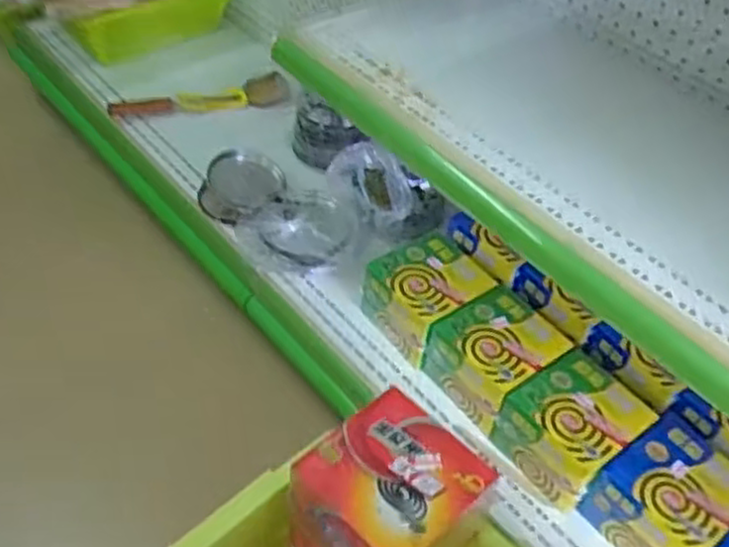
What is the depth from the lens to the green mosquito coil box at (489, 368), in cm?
103.7
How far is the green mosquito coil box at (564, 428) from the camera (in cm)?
97.2
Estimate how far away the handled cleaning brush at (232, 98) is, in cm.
148.3
